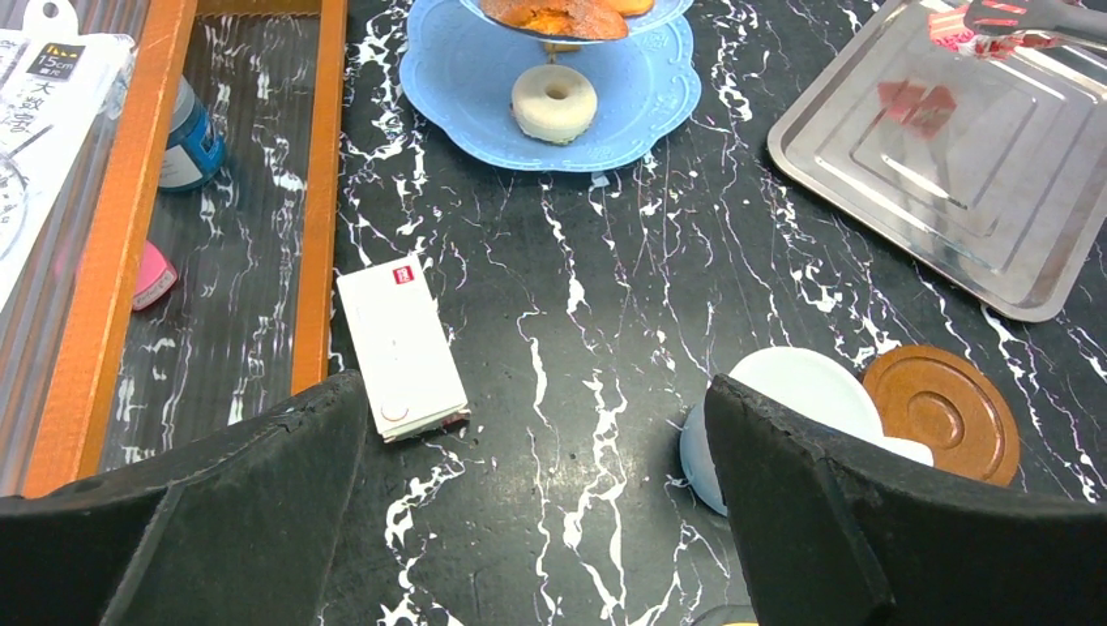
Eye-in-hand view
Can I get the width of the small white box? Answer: ~5.4 centimetres
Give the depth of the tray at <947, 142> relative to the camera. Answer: ~50.1 centimetres
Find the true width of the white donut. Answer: ~6.7 centimetres
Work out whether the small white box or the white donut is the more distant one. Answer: the white donut
